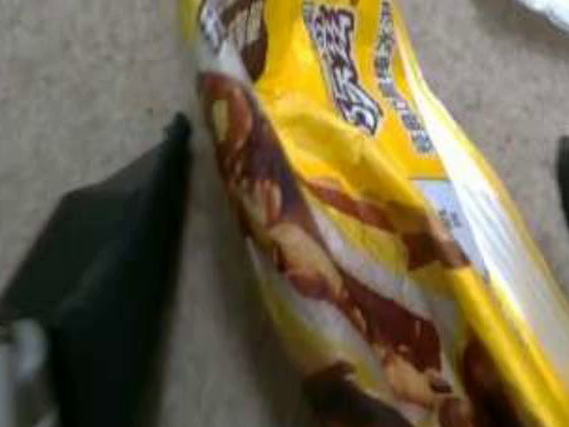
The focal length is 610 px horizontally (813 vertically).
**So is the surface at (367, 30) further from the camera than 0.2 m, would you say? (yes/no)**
no

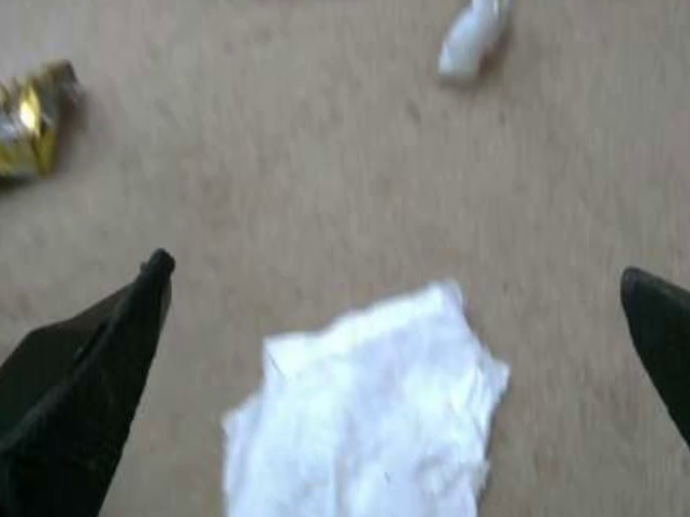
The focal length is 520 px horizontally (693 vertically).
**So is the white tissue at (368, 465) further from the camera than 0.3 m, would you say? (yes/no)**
no

